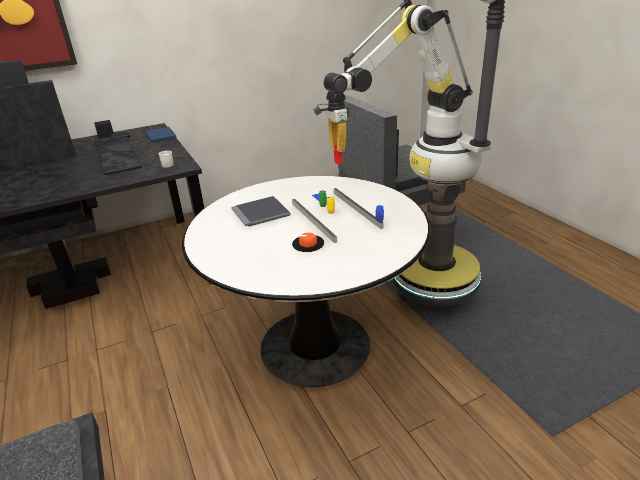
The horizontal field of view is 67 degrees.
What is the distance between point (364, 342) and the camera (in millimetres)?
2439

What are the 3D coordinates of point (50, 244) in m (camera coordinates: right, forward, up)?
(-1.558, 2.778, -0.026)

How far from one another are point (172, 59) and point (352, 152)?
4.830 feet

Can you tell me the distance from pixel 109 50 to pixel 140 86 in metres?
0.285

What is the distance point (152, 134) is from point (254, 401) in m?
1.877

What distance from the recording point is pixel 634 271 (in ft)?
9.434

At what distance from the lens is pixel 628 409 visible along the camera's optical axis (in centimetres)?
203.3

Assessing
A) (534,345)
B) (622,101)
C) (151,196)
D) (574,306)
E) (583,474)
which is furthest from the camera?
(151,196)

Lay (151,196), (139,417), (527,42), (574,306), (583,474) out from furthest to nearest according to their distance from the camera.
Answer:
(151,196)
(527,42)
(574,306)
(139,417)
(583,474)

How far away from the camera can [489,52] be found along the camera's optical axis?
1.886 m

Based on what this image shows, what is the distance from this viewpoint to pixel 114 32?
3.102 meters

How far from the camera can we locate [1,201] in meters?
2.368

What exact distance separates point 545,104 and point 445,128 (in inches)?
62.45

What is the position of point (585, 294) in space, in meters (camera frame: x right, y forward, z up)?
(1.491, 2.699, -0.306)

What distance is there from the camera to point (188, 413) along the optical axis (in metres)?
2.135

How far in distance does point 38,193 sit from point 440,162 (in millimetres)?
1986

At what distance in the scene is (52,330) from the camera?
8.794ft

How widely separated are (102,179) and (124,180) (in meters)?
0.131

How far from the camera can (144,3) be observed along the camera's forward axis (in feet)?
10.192

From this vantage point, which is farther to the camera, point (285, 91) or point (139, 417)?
point (285, 91)

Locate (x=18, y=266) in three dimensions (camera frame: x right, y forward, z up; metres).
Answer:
(-2.064, 3.290, -0.181)

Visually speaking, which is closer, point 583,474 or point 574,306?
point 583,474
